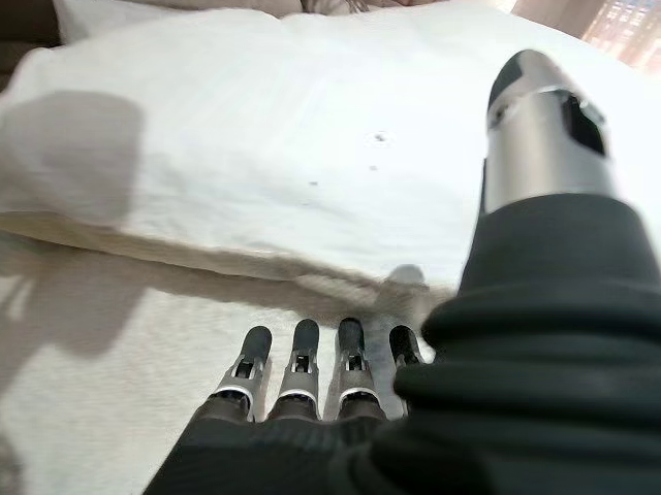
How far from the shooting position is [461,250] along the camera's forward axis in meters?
0.152
